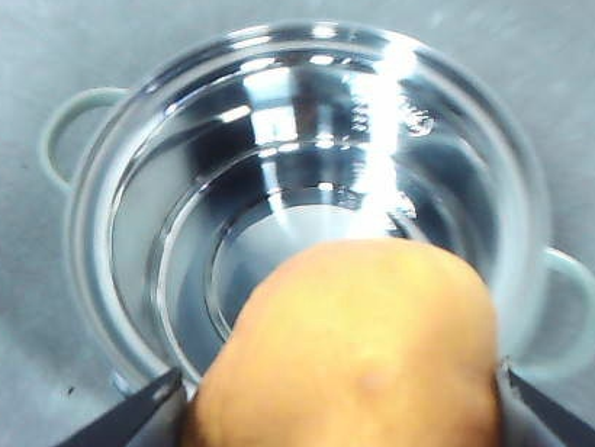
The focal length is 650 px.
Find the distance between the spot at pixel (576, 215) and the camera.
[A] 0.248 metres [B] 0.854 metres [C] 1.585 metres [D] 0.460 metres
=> D
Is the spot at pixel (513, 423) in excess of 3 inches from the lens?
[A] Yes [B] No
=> A
